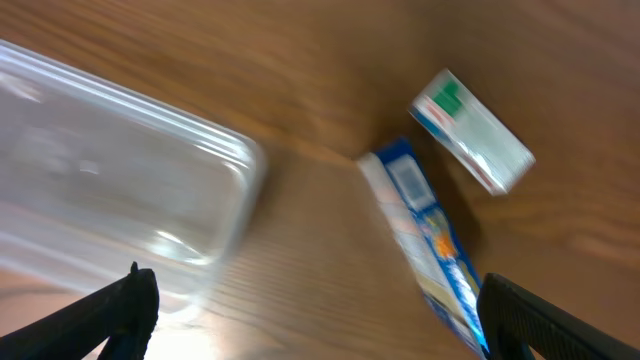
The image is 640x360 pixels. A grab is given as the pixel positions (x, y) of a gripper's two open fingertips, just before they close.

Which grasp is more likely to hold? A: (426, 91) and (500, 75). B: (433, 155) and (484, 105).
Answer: B

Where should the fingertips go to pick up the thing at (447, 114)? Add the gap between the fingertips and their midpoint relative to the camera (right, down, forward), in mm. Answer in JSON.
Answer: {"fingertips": [[417, 145], [482, 98]], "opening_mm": 88, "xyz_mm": [137, -59, 332]}

